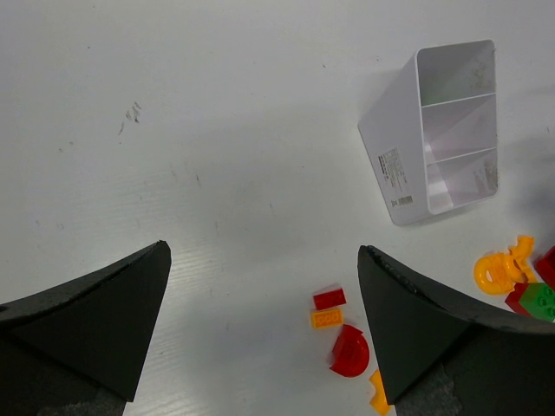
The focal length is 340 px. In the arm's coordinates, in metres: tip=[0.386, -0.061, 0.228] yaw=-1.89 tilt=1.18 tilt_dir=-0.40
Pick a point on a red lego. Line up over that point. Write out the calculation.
Red lego: pixel (330, 299)
Spot straight below the gripper: (232, 284)
Error right in the picture ≈ 0.105 m
Error up in the picture ≈ -0.014 m
Picture right, in the arm's axes = (cos(yaw), sin(yaw)) = (cos(-1.89), sin(-1.89)) = (-0.314, -0.949)
Picture up, in the arm's axes = (-sin(yaw), cos(yaw)) = (0.949, -0.314)
Move = error right · picture right + error up · picture up = 0.105 · (-0.314, -0.949) + (-0.014) · (0.949, -0.314) = (-0.046, -0.095) m
Target = tip + move = (0.386, -0.061) + (-0.046, -0.095) = (0.340, -0.156) m
Distance to move = √((-0.046)² + (-0.095)²) = 0.106 m
Lined up before moving (within 0.02 m)? 0.106 ≥ 0.02, so no
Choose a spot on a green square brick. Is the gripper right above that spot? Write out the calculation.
Green square brick: pixel (538, 298)
Spot straight below the gripper: (232, 284)
Error right in the picture ≈ 0.344 m
Error up in the picture ≈ -0.011 m
Picture right, in the arm's axes = (cos(yaw), sin(yaw)) = (cos(-1.89), sin(-1.89)) = (-0.314, -0.949)
Picture up, in the arm's axes = (-sin(yaw), cos(yaw)) = (0.949, -0.314)
Move = error right · picture right + error up · picture up = 0.344 · (-0.314, -0.949) + (-0.011) · (0.949, -0.314) = (-0.118, -0.323) m
Target = tip + move = (0.386, -0.061) + (-0.118, -0.323) = (0.268, -0.384) m
Distance to move = √((-0.118)² + (-0.323)²) = 0.344 m
Lined up (within 0.02 m)? 0.344 ≥ 0.02, so no
